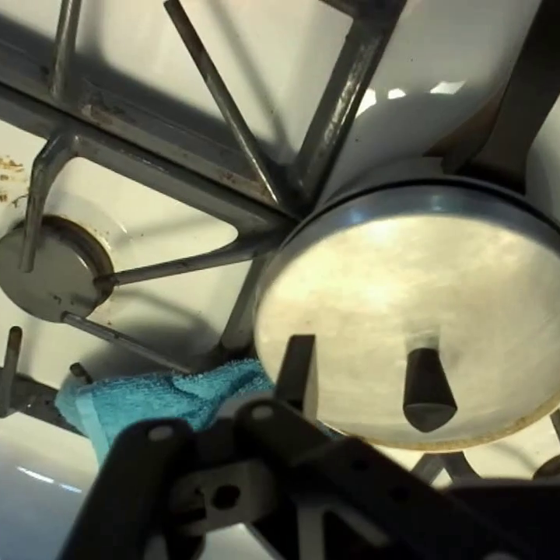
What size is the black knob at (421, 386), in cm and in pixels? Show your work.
True size ~ 3.3 cm
Opposite edges: (410, 352), (436, 428)
Apparent size = sqrt((436 - 410)**2 + (428 - 352)**2) = 80 px
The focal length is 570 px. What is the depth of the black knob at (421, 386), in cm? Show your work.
Distance = focal length * true size / apparent size = 570 * 3.3 / 80 = 23.5 cm
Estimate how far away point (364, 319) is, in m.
0.24
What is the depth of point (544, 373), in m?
0.26
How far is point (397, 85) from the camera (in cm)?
28.0
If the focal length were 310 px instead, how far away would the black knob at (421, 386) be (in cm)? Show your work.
Distance = focal length * true size / apparent size = 310 * 3.3 / 80 = 12.8 cm
